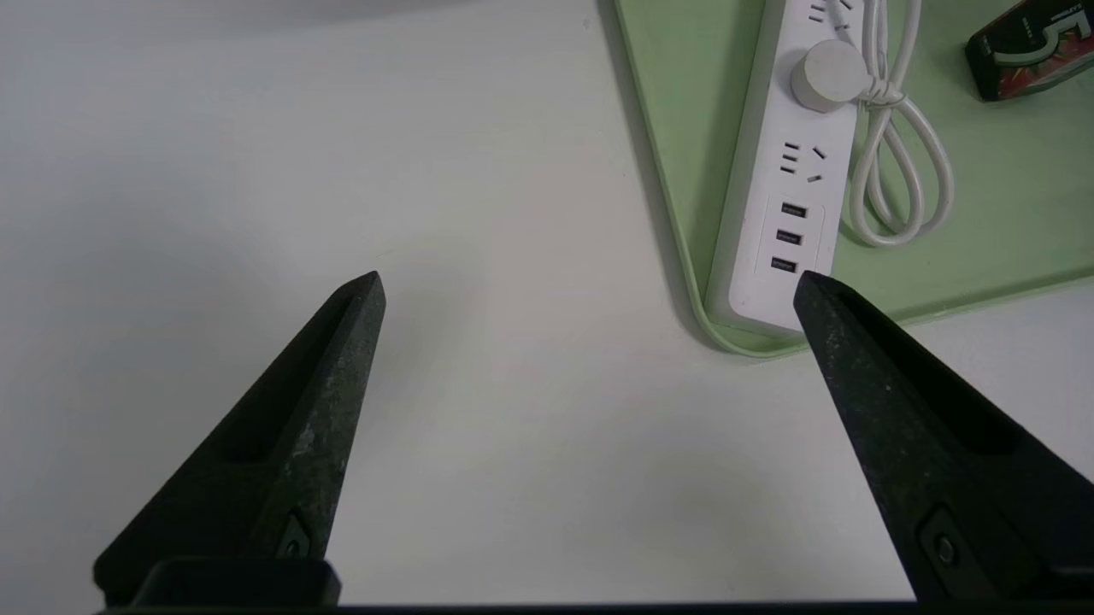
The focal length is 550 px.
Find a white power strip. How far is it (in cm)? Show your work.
Location: (791, 159)
Endpoints: (736, 151), (847, 173)
Size in pixels = sqrt((847 - 736)**2 + (173 - 151)**2) = 113 px
Actual size ~ 5.5 cm
Depth = focal length * actual size / size in pixels = 550 * 5.5 / 113 = 26.8 cm
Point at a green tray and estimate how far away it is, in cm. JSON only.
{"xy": [1008, 250], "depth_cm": 30.8}
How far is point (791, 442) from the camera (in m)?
0.287
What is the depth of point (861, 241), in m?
0.302
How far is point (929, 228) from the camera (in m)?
0.291
